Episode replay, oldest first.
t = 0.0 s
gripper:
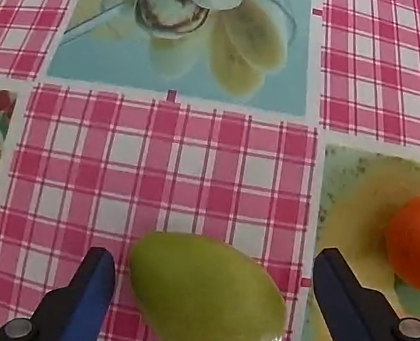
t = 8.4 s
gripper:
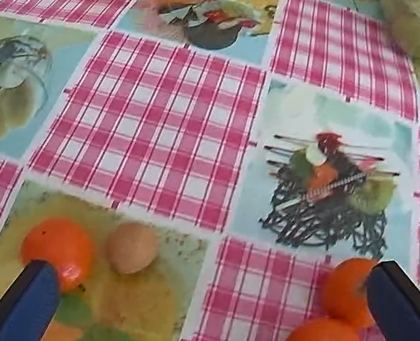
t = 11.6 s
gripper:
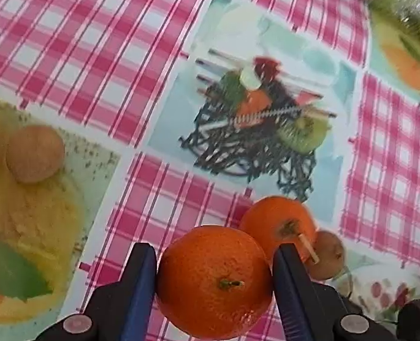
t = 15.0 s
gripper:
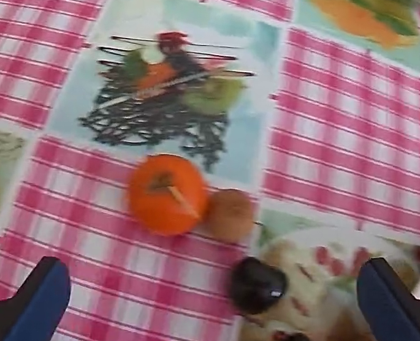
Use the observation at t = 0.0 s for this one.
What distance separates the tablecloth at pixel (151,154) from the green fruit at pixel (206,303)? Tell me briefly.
Somewhere around 3 inches.
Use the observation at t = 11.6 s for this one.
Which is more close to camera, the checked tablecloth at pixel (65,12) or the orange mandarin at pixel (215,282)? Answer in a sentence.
The orange mandarin is closest.
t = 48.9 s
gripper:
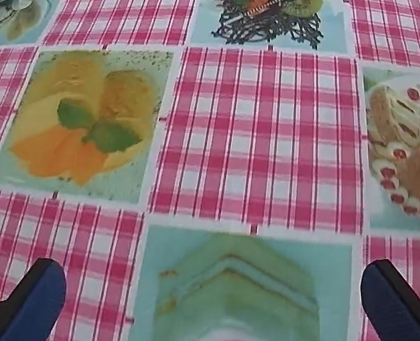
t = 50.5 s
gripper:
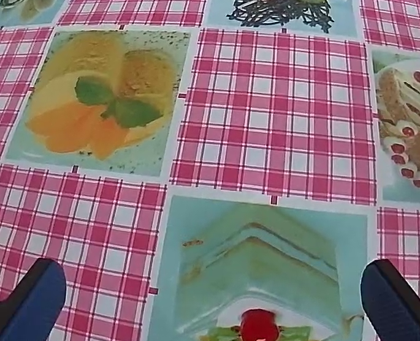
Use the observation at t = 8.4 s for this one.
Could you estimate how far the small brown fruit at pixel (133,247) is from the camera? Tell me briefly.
7 inches.
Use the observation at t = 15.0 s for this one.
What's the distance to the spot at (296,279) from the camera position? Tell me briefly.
About 7 inches from the camera.
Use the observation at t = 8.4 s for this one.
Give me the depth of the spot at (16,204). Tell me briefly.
Roughly 8 inches.
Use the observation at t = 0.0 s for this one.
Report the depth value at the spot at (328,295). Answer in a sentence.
Its depth is about 4 inches.
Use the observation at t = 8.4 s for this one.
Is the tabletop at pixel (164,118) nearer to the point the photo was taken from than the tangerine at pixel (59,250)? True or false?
False.
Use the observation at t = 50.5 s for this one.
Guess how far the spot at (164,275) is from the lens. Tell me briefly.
Maybe 8 inches.
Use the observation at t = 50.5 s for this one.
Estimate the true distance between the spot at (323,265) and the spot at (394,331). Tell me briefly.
roughly 4 inches
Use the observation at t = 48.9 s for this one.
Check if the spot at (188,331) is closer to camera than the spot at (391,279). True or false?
False.
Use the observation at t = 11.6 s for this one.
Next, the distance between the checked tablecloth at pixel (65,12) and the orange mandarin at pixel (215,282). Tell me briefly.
About 7 inches.
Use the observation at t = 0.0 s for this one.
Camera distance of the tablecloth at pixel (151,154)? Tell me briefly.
Roughly 6 inches from the viewpoint.
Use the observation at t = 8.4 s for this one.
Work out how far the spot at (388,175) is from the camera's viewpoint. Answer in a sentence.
I'd say 9 inches.
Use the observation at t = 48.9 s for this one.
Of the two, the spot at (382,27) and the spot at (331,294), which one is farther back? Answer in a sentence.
The spot at (382,27) is further.
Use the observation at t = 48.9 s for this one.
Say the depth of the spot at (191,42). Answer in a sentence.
That's 10 inches.
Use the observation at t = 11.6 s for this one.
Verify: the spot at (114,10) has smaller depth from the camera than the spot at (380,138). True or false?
True.
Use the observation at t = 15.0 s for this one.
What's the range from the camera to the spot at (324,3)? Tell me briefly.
About 10 inches from the camera.
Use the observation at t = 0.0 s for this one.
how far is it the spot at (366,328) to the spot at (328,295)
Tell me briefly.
1 inch
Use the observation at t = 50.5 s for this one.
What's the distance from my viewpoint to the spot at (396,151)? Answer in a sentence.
It's about 9 inches away.
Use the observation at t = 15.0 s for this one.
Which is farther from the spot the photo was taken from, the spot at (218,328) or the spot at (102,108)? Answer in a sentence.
The spot at (102,108), it's more distant.
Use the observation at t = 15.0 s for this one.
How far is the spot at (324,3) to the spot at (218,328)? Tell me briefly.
Somewhere around 9 inches.
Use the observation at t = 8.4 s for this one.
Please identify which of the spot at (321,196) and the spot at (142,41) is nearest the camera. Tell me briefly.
The spot at (321,196), I think.
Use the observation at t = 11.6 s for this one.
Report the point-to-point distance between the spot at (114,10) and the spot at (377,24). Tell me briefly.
Roughly 9 inches.
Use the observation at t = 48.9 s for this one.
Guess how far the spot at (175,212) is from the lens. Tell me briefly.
8 inches or so.
